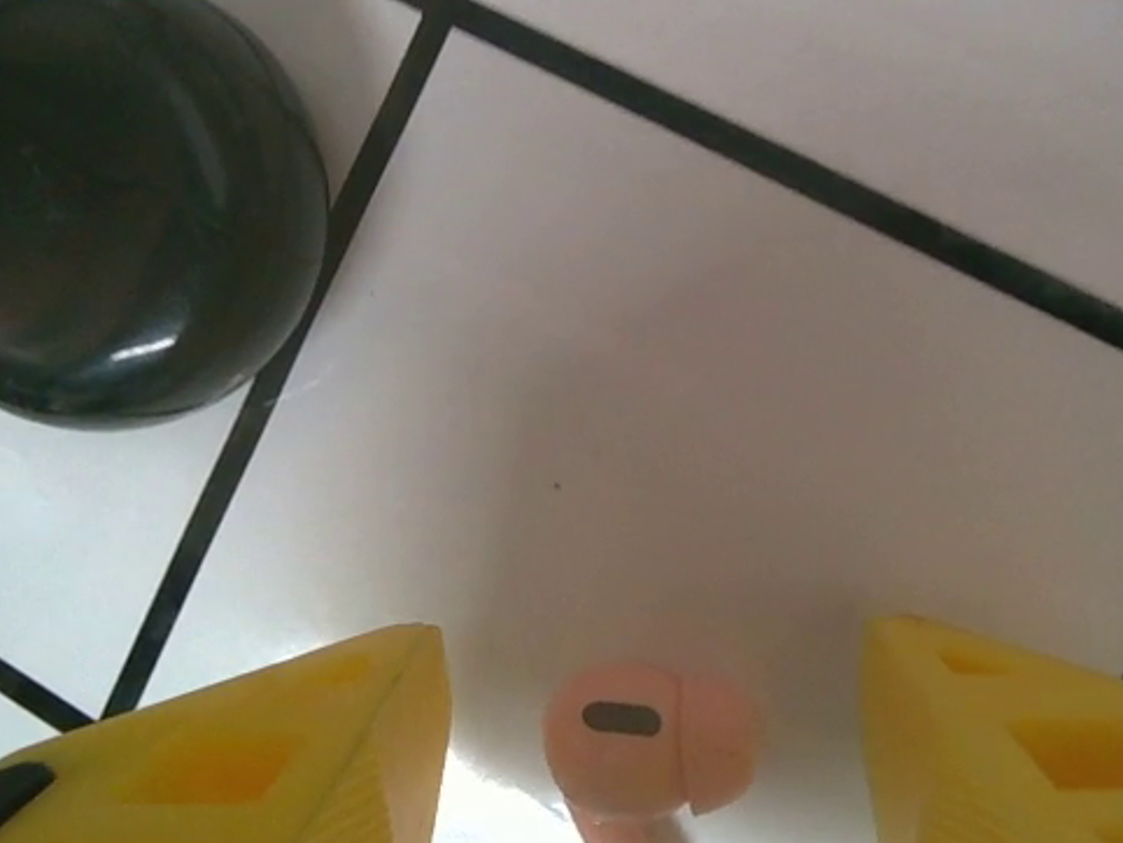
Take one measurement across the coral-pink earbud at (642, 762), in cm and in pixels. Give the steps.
True size ≈ 2.2 cm
Endpoints: (567, 800), (753, 707)
Size in pixels = √((753 - 567)² + (800 - 707)²) = 208 px
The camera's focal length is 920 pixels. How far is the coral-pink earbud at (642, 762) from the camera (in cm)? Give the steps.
Depth = focal length · true size / size in pixels = 920 · 2.2 / 208 = 9.7 cm
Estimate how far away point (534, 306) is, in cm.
10.4
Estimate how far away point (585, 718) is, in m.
0.091
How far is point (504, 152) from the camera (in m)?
0.104
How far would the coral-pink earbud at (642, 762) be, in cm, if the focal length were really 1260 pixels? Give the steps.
Depth = focal length · true size / size in pixels = 1260 · 2.2 / 208 = 13.3 cm
